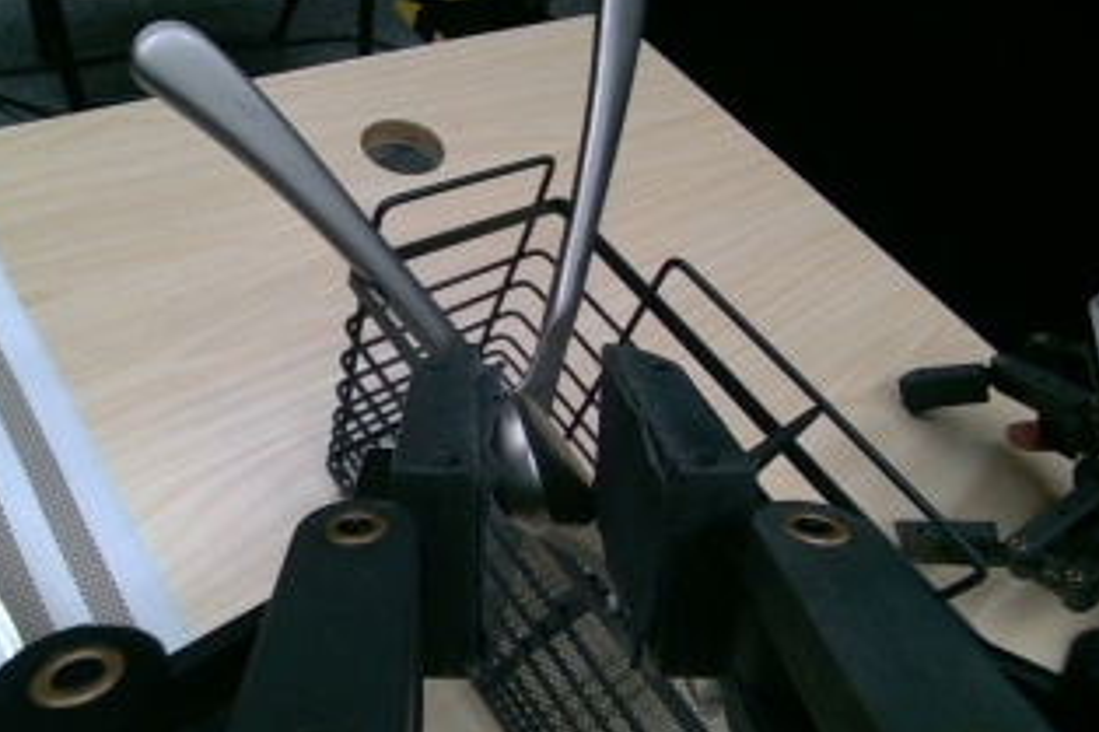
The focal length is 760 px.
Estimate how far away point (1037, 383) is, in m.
0.360
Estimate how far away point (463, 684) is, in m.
0.278
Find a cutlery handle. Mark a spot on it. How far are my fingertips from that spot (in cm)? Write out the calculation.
Where the fingertips would meet: pixel (544, 425), depth ≈ 11.4 cm
Cutlery handle: pixel (187, 71), depth ≈ 16.8 cm
Forward = object depth - fingertip depth = 16.8 - 11.4 = 5.4 cm
Right of the fingertips ≈ -7.5 cm
Down from the fingertips ≈ -7.5 cm
Total distance = √(forward² + right² + down²) = √(5.4² + (-7.5)² + (-7.5)²) = 11.9 cm
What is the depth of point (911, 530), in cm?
34.2
